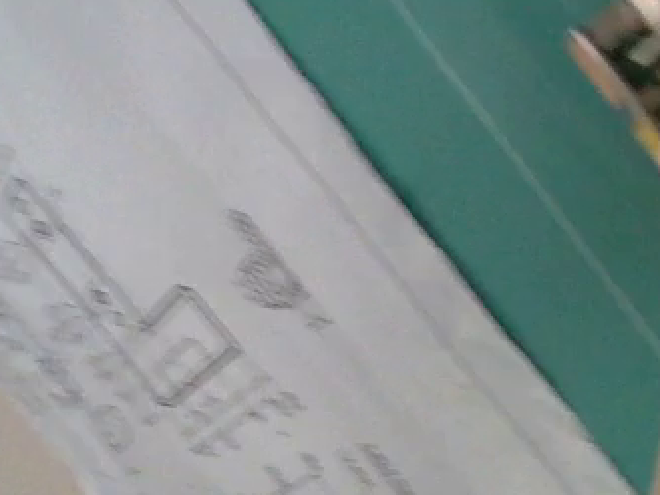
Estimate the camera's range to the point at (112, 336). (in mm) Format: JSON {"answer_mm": 225}
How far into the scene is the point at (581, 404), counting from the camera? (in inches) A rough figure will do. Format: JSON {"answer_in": 5}
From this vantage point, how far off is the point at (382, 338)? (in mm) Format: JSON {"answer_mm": 155}
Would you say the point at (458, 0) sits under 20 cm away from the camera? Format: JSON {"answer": true}
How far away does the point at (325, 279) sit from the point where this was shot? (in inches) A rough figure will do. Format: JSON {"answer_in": 6}
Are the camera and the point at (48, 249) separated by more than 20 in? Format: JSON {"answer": false}
